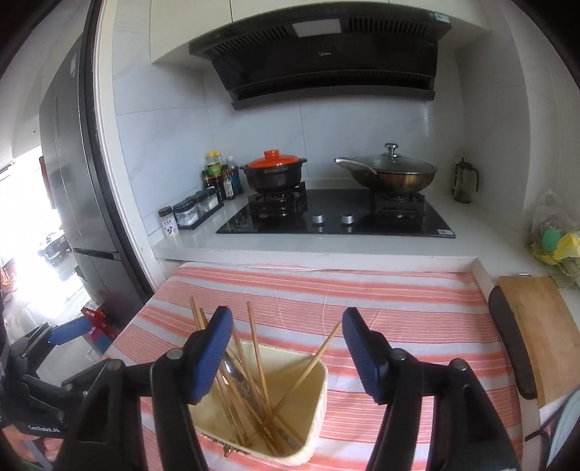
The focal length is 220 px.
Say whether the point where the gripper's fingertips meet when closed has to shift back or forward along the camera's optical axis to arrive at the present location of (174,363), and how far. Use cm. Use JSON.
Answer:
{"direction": "back", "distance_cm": 6.0}

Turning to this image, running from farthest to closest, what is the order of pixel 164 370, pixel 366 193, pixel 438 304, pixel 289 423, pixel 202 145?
pixel 202 145
pixel 366 193
pixel 438 304
pixel 289 423
pixel 164 370

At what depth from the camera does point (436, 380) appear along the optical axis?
63 mm

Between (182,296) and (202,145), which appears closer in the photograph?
(182,296)

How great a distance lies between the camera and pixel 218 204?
3.198 ft

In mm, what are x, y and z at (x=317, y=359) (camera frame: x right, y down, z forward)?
(35, 123, 227)

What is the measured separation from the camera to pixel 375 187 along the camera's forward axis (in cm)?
63.4

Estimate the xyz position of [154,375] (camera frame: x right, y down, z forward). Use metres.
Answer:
(-0.048, 0.045, 0.061)

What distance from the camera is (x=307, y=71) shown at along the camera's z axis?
0.654 meters

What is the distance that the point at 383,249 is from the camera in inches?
20.45

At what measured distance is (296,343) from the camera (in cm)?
38.7

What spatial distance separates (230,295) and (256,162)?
48.3cm

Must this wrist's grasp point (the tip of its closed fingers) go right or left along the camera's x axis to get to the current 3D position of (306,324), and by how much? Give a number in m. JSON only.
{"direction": "right", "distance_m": 0.040}

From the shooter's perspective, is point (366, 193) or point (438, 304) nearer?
point (438, 304)

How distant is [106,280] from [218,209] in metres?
0.766

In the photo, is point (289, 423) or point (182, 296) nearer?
point (289, 423)

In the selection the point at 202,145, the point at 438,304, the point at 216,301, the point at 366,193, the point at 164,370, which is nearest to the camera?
the point at 164,370

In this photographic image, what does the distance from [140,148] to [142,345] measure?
2.144ft

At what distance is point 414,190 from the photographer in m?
0.595

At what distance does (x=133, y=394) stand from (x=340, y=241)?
563 mm

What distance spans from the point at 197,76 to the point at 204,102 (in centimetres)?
15.8

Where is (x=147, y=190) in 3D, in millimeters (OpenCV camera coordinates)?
(-509, -219, 681)

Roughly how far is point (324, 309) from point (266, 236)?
29.2 cm

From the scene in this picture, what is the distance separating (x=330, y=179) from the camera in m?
1.008

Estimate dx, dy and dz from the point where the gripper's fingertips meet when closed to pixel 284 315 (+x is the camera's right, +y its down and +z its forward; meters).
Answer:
(-0.004, 0.100, 0.324)

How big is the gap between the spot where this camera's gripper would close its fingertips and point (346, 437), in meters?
0.256

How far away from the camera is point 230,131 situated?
0.998 meters
